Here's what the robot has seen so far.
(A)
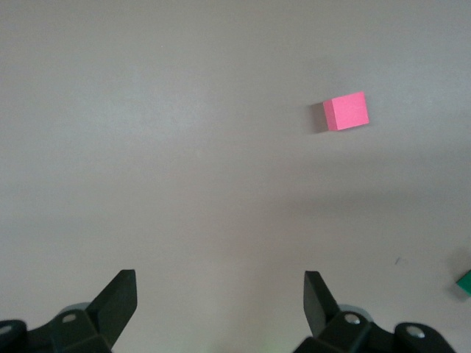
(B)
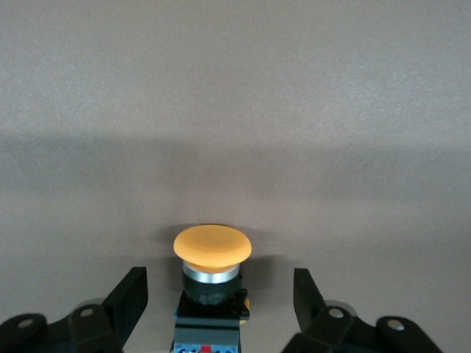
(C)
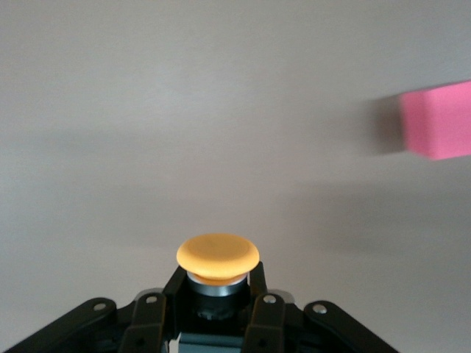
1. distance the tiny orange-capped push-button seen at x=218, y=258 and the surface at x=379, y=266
284 mm
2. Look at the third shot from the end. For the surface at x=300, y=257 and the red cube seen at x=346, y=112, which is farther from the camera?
The surface at x=300, y=257
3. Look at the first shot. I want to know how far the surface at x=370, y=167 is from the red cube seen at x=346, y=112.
146 mm
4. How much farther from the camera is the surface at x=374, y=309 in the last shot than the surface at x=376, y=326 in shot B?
250 mm
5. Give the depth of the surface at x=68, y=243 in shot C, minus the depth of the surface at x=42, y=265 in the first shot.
-245 mm
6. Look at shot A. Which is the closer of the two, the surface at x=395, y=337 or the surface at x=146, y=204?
The surface at x=395, y=337
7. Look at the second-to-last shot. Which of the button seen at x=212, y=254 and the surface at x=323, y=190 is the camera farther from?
The surface at x=323, y=190
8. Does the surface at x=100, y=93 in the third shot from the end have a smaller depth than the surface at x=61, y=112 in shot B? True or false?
False
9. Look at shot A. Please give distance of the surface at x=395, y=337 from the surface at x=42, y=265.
773 mm
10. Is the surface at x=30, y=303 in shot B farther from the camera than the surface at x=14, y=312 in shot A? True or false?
False
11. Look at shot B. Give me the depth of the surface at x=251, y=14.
140 mm
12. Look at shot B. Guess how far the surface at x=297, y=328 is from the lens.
171 mm
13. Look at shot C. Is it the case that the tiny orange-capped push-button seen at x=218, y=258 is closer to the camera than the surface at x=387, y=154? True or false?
True
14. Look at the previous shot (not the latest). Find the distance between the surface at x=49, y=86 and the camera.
144 mm
